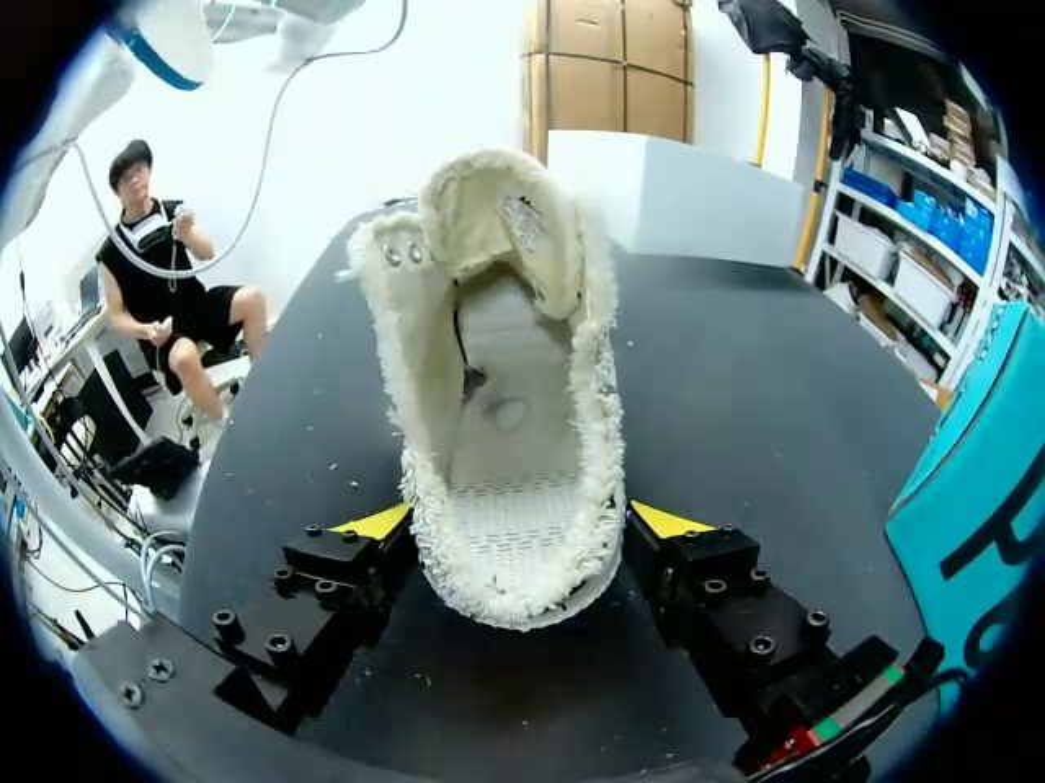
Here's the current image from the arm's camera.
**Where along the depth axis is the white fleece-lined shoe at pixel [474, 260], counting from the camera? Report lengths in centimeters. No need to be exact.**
Estimated at 14 cm.

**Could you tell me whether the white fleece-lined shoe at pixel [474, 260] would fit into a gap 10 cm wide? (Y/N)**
Y

